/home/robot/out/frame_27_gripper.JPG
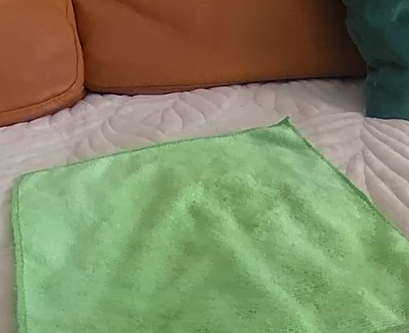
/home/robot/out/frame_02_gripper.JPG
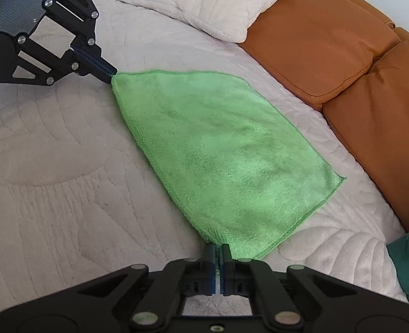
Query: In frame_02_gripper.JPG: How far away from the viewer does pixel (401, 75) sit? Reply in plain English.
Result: The depth is 39.7 cm.
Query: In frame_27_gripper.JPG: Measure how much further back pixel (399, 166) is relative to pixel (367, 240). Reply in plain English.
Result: Approximately 8.6 cm.
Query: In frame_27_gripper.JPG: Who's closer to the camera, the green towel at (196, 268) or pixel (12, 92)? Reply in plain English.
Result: The closer one is the green towel at (196, 268).
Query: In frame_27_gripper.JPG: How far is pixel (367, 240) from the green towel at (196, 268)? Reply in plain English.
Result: Roughly 11.5 cm in a straight line.
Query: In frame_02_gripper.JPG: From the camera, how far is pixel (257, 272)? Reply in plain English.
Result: I'd estimate 8.3 cm.
